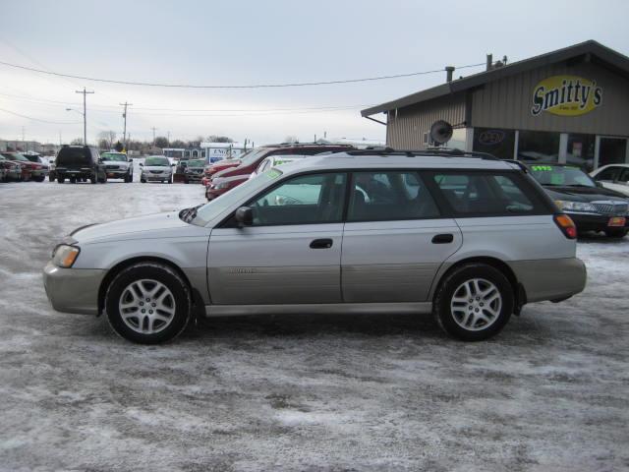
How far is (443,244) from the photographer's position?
18.0 ft

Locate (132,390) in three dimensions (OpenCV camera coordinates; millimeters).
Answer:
(-1215, 1032, 4344)

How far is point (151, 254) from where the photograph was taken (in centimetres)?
529

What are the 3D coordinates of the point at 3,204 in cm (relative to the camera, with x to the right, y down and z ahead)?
(-841, -86, 1762)

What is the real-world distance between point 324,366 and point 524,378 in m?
1.47

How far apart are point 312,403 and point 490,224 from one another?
7.92 feet

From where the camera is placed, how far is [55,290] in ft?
17.5

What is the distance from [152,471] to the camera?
10.7ft

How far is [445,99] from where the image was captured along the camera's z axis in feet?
70.1

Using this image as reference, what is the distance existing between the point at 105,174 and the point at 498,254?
97.8 ft

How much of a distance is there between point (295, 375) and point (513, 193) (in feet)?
8.52

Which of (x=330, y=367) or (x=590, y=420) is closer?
(x=590, y=420)

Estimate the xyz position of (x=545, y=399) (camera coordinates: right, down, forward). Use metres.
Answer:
(1.54, 1.09, 4.34)

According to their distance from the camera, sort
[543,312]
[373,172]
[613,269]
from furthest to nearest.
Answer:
[613,269]
[543,312]
[373,172]

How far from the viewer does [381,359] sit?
16.8ft

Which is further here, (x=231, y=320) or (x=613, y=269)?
(x=613, y=269)

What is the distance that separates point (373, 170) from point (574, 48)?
16.8 meters

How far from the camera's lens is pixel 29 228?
1266 cm

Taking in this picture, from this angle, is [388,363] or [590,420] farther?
[388,363]

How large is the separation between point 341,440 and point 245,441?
1.76 feet

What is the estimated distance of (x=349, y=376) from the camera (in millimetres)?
4719

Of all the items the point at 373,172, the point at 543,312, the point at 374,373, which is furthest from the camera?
the point at 543,312

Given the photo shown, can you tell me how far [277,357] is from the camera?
16.8 ft
